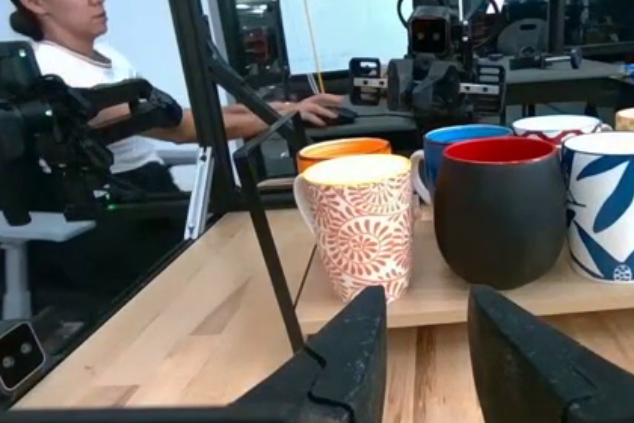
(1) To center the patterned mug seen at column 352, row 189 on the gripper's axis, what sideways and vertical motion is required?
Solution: The in-plane displacement from the gripper axis to the patterned mug seen at column 352, row 189 amounts to 1.4 inches to the left and 1.7 inches down.
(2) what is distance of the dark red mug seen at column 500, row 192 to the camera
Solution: Looks like 13.6 inches.
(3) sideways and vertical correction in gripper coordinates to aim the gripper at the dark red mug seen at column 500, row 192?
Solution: The in-plane displacement from the gripper axis to the dark red mug seen at column 500, row 192 amounts to 2.7 inches to the right and 1.8 inches down.
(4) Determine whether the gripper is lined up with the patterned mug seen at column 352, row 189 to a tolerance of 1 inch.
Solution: no
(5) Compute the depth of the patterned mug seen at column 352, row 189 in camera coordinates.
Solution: It's about 13.3 inches away.
